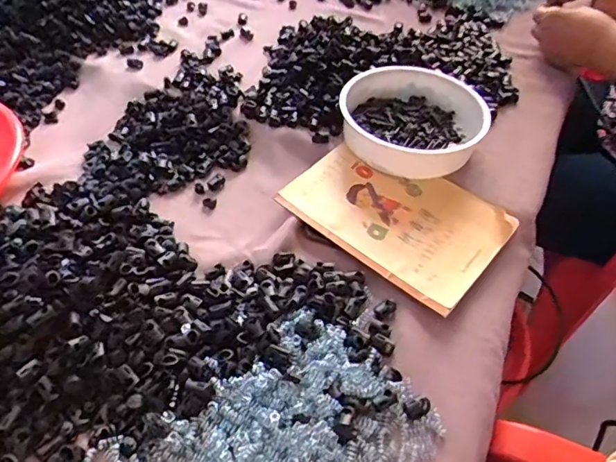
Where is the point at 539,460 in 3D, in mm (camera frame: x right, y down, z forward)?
(182, 181, 391)

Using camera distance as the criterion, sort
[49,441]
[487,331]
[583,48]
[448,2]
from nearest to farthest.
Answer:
[49,441] < [487,331] < [583,48] < [448,2]

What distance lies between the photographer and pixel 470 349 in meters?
0.436

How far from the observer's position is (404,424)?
0.383 meters

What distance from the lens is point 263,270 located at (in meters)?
0.457

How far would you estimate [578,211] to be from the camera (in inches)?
31.13

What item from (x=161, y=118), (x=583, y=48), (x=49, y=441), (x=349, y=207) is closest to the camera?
(x=49, y=441)

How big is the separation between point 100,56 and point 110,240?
0.355 m

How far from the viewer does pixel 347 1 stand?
2.697 feet

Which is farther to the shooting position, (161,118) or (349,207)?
(161,118)

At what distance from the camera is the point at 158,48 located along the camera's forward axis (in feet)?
2.256

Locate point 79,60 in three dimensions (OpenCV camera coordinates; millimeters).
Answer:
(-309, -230, 672)

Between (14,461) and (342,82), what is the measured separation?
1.645 feet

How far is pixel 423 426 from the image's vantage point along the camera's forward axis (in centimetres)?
38.3

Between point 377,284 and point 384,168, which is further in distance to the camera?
point 384,168

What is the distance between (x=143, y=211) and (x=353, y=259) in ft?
0.716

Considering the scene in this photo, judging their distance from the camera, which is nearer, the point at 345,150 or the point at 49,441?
the point at 49,441

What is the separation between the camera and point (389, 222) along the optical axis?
0.511 m

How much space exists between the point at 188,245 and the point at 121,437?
18.7 cm

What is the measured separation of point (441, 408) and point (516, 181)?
28.9 centimetres

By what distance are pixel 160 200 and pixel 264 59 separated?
279mm

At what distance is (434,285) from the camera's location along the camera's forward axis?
1.524 ft

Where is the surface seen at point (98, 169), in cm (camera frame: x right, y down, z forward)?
(-22.6, -6.6, 53.6)
